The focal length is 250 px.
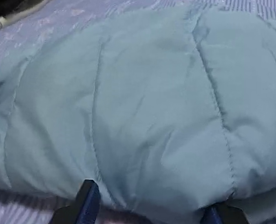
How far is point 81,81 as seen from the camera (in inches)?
6.13

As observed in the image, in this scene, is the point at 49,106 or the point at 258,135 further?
the point at 49,106

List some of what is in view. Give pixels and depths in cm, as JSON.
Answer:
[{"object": "pants", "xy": [185, 98], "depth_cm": 12.1}]

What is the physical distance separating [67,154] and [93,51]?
7.5cm

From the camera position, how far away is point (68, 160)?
136 mm

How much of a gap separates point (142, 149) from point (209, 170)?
0.032 metres

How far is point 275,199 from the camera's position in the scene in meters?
0.112

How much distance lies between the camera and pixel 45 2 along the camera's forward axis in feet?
1.851

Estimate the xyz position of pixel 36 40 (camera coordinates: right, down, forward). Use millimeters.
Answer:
(-162, -113, 366)

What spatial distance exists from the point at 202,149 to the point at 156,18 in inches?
4.47

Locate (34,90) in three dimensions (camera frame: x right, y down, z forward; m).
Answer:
(-0.073, -0.015, 0.166)

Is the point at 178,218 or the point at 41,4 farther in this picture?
the point at 41,4

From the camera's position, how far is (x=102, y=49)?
0.551ft

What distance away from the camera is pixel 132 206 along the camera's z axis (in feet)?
0.387

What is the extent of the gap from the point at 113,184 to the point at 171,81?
2.40 inches

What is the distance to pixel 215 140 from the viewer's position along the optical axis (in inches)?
4.13

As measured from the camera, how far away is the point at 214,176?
0.320 ft
